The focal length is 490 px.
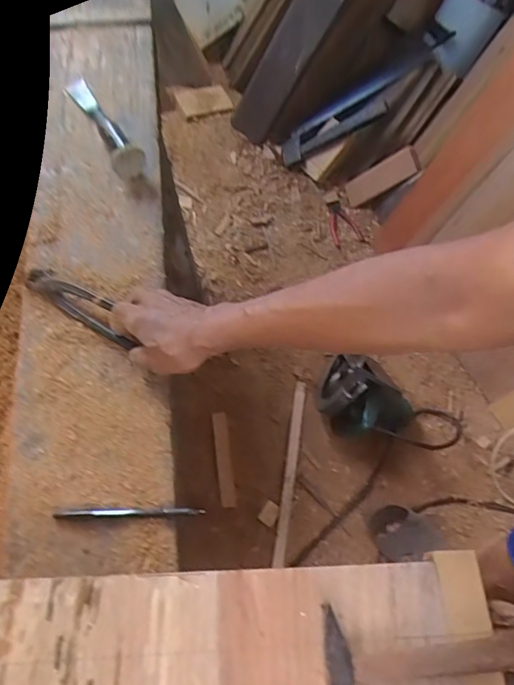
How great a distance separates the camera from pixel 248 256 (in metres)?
1.321

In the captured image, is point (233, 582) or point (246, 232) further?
point (246, 232)

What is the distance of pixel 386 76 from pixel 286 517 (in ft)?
3.734

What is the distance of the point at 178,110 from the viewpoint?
1382mm

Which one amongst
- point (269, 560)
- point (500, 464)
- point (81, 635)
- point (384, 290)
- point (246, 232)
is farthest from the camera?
point (246, 232)

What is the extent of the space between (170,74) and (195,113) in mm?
123

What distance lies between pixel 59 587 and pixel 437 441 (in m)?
0.942

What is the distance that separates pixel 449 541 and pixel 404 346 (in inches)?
35.17

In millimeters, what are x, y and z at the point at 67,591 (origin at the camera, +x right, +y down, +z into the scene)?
(-166, 217, 426)

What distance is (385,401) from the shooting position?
1083 mm

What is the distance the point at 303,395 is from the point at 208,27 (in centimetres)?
105.4

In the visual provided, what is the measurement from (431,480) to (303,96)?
1.045 meters

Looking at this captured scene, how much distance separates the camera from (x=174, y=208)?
35.85 inches

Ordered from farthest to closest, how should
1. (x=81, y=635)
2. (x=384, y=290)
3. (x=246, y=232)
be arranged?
(x=246, y=232), (x=81, y=635), (x=384, y=290)

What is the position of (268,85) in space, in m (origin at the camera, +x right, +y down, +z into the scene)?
(0.030, -0.674, 1.280)

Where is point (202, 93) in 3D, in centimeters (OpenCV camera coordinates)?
(-15.6, -70.8, 138.8)

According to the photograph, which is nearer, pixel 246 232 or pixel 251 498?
pixel 251 498

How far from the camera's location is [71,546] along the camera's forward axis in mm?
489

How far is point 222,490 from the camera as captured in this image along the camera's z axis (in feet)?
3.559

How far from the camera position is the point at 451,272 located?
12.66 inches

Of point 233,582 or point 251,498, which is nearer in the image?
point 233,582

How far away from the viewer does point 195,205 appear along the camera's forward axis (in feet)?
4.417

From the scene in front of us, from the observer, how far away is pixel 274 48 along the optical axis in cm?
112.7
